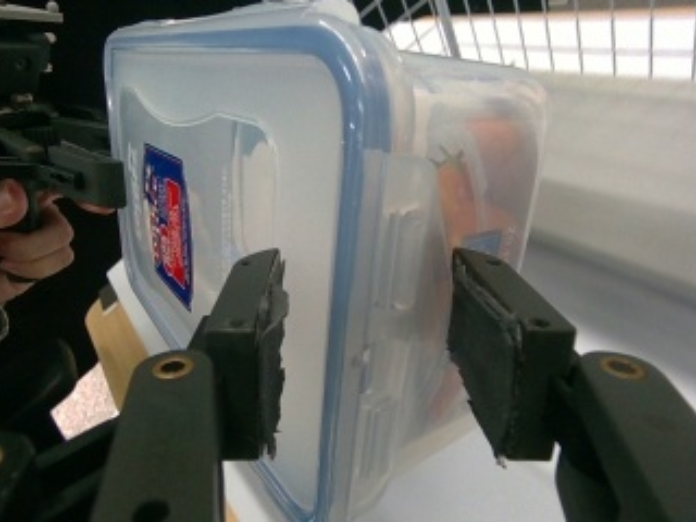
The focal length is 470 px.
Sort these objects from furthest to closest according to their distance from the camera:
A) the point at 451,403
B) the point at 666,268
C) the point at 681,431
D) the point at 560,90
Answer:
the point at 560,90 → the point at 666,268 → the point at 451,403 → the point at 681,431

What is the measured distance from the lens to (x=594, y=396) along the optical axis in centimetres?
6.5

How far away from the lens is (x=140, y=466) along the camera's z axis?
48mm

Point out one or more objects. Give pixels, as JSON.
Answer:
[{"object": "container", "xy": [301, 164]}]

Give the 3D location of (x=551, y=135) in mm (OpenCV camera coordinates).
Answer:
(145, -90, 345)

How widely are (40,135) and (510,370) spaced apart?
28.4cm

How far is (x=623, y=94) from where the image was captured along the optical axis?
34.1 cm

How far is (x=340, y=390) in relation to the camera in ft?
0.318

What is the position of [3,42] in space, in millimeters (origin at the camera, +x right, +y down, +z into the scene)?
(-180, -114, 237)

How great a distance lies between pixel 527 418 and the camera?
7.6 centimetres

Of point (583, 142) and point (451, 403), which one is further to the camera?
point (583, 142)

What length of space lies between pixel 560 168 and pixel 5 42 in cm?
33.6

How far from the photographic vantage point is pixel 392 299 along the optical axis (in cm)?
9.6

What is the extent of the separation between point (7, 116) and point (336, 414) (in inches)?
10.09

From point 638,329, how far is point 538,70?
0.254 metres

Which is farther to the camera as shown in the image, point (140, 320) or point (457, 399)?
point (140, 320)

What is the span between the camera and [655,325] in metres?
0.245

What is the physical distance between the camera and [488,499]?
22.6 cm
